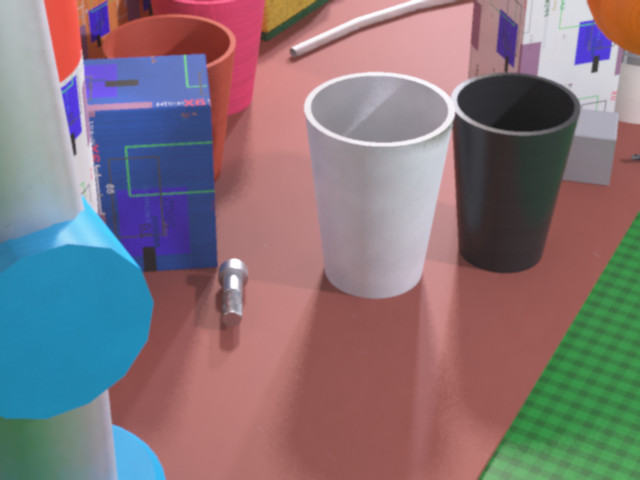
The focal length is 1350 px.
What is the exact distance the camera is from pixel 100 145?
668 millimetres

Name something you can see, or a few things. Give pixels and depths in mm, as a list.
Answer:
- bolt (232, 290): 683 mm
- cup (509, 165): 670 mm

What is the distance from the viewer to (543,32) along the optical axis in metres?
0.788

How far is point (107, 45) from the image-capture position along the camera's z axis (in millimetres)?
749

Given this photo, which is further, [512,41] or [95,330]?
[512,41]

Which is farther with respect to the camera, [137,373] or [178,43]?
[178,43]

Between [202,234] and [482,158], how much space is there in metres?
0.151

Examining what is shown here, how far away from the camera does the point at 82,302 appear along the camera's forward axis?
44.9cm

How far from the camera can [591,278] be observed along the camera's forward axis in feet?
2.343

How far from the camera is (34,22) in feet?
1.340

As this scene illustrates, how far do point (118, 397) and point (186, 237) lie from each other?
10.7cm

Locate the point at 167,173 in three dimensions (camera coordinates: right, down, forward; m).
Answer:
(-0.077, -0.034, 0.682)

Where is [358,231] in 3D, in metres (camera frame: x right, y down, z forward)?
(0.019, -0.004, 0.670)

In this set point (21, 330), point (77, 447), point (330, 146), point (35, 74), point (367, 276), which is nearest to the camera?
point (35, 74)

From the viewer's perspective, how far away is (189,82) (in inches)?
26.85

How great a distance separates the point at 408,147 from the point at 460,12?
37.1 centimetres

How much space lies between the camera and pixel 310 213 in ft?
2.504

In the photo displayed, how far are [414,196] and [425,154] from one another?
2.5cm
